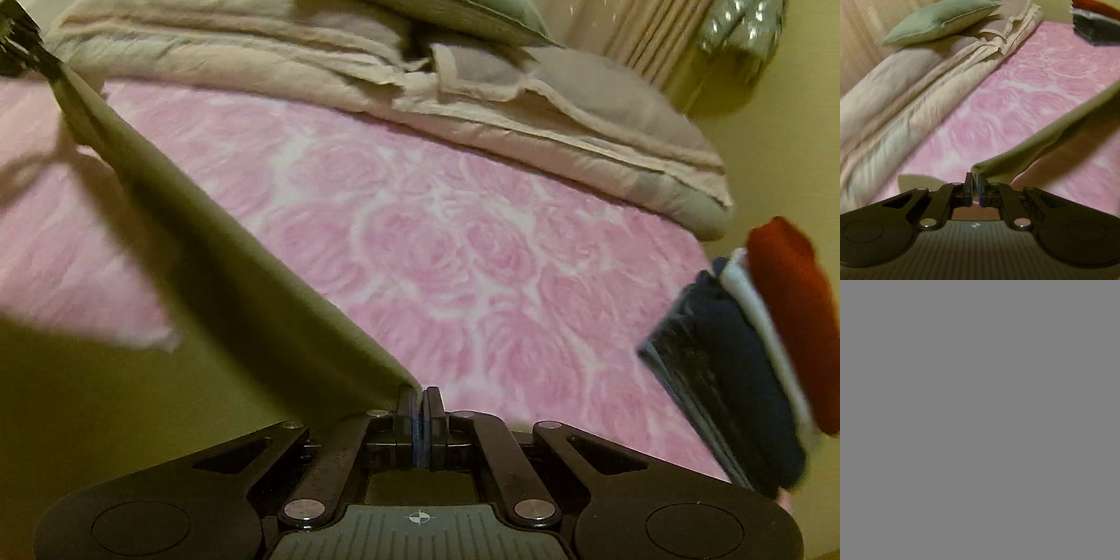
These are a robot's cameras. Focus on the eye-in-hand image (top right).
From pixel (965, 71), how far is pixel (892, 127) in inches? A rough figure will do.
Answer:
10 in
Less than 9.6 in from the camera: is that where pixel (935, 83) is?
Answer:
No
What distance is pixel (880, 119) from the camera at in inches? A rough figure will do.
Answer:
13 in
